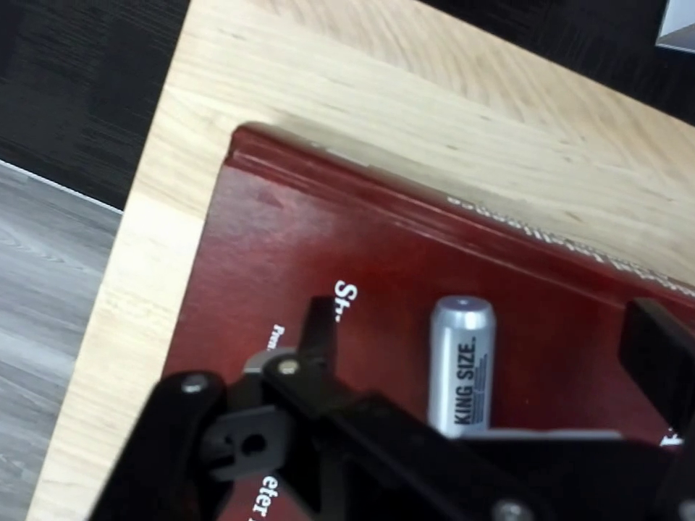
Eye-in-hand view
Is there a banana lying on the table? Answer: No, there is no banana in view.
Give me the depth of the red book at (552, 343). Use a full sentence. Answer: The camera is separated from the red book at (552, 343) by 7.0 inches.
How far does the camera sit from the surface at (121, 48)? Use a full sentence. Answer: Along the camera's viewing axis, the surface at (121, 48) is 41.6 inches out.
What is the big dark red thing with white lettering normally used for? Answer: Reading
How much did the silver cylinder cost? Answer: I can't tell its price from the photo.
